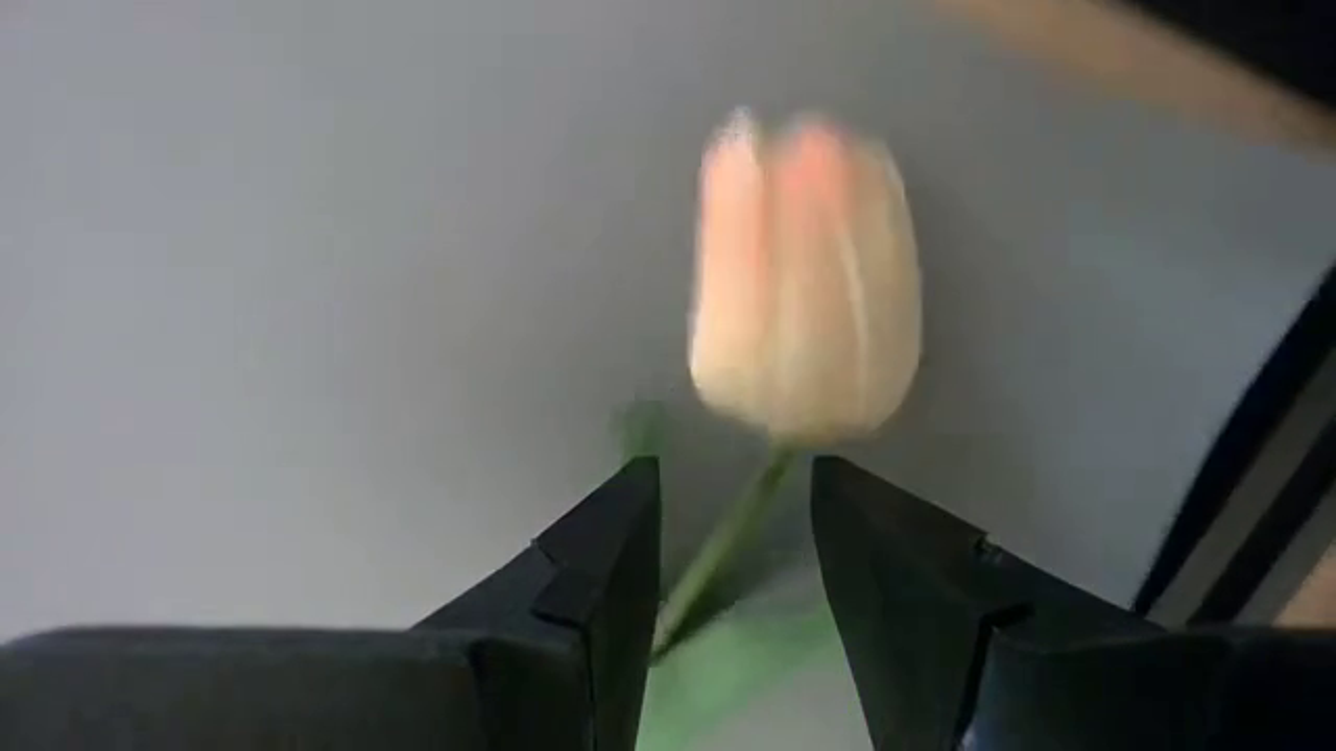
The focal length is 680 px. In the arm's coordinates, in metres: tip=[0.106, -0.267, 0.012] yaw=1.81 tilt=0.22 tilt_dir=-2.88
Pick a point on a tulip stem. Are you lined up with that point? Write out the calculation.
Tulip stem: at (725, 543)
Spot straight below the gripper: (729, 474)
Gap right in the image ~ 0.000 m
Gap up in the image ~ -0.012 m
Image right, in the arm's axes = (cos(yaw), sin(yaw)) = (cos(1.81), sin(1.81)) = (-0.237, 0.972)
Image up, in the arm's axes = (-sin(yaw), cos(yaw)) = (-0.972, -0.237)
Move = gap right * image right + gap up * image up = 0.000 * (-0.237, 0.972) + (-0.012) * (-0.972, -0.237) = (0.012, 0.003) m
New position = tip + move = (0.106, -0.267) + (0.012, 0.003) = (0.118, -0.264) m
Length of the move = sqrt(0.012**2 + 0.003**2) = 0.012 m
Lined up (within 0.02 m)? 0.012 < 0.02, so yes
